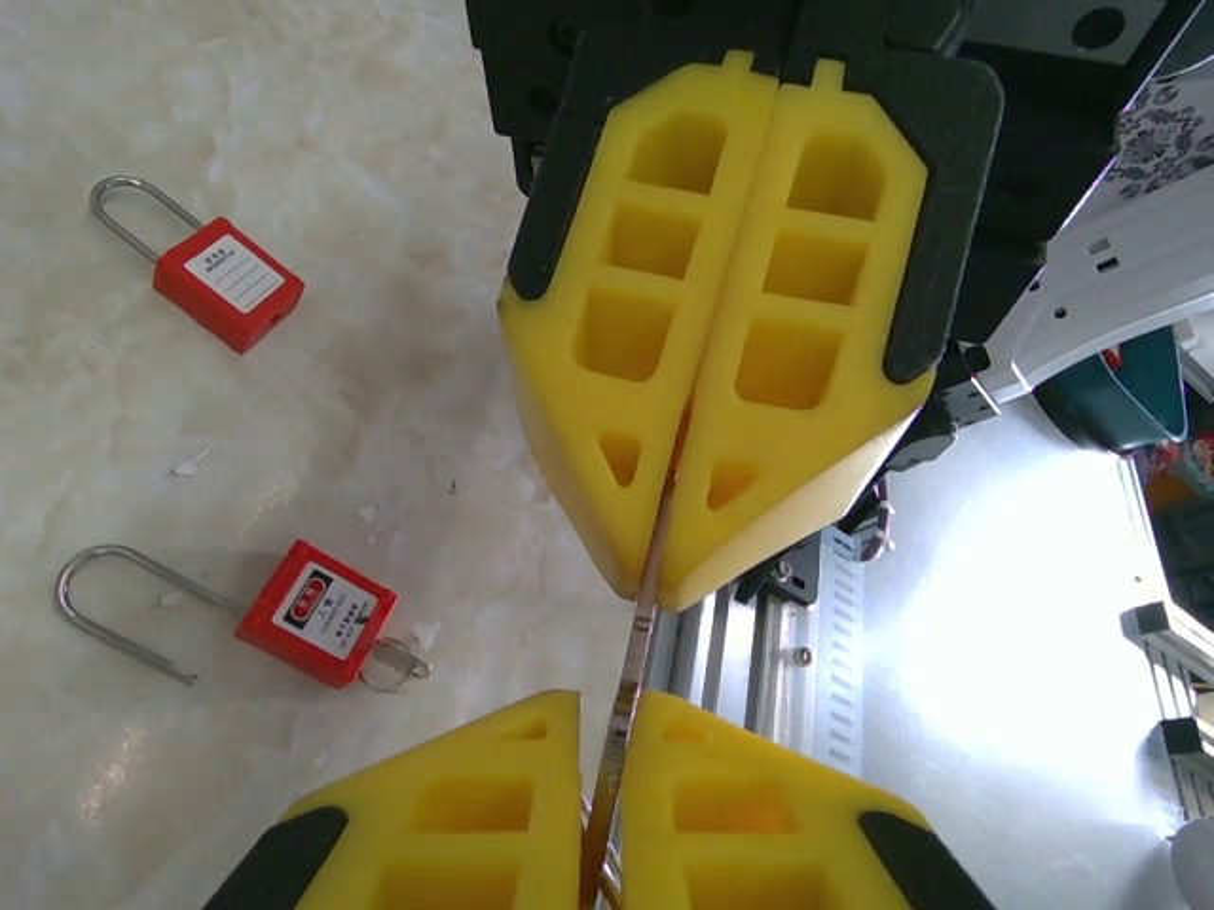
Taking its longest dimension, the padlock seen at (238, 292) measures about 9.5 centimeters.
